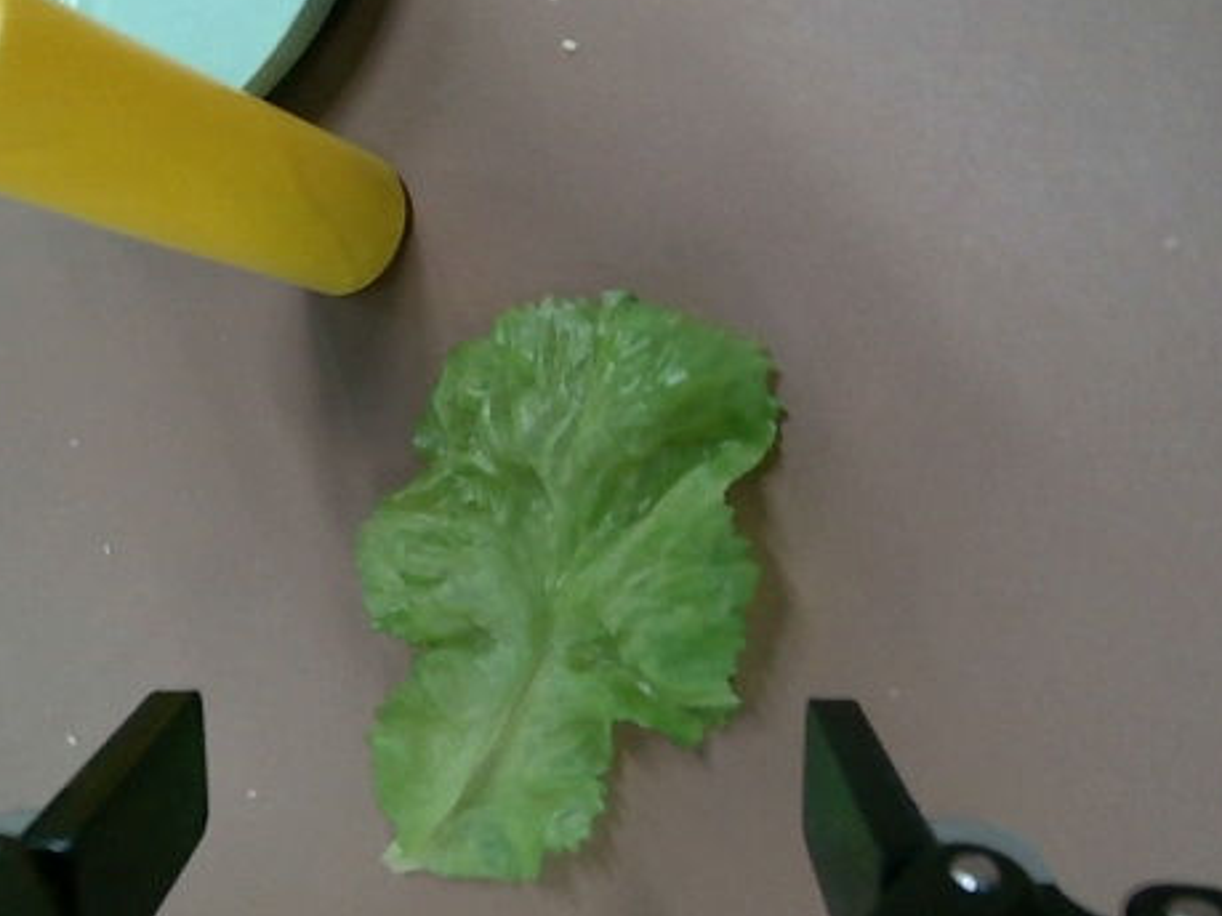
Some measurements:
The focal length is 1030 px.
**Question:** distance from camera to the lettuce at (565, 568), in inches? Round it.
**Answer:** Depth: 10 in.

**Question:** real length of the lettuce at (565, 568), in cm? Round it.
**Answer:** Probably 15 cm.

